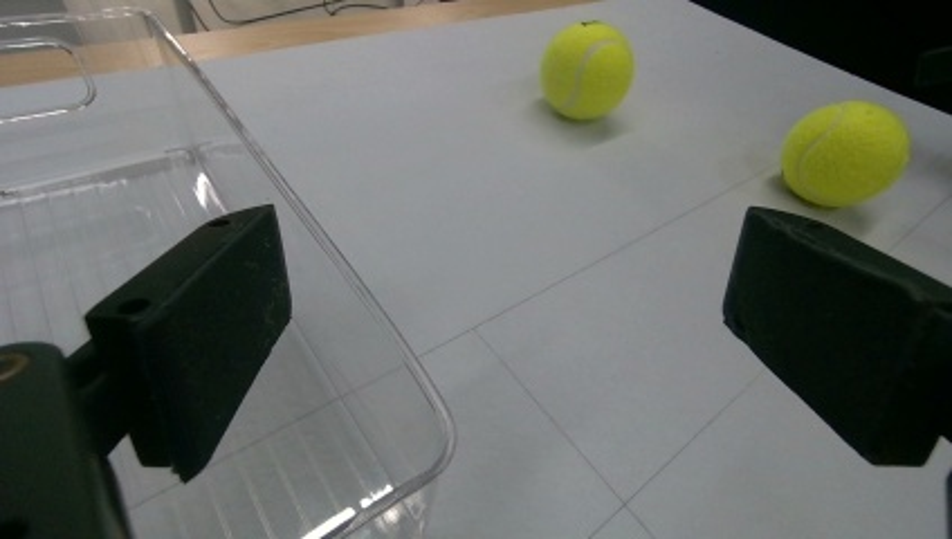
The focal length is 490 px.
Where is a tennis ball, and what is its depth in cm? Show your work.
Pixel: (845, 158)
Edges: (846, 102), (846, 205)
Span in the image = 205 - 102 = 103 px
Real span ≈ 6.4 cm
Distance from the camera = focal length × real span / span in the image = 490 × 6.4 / 103 = 30.4 cm
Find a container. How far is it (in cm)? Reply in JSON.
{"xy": [133, 160], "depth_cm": 26.5}
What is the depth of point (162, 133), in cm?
27.7
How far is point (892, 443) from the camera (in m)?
0.066
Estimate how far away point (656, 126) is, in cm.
37.8
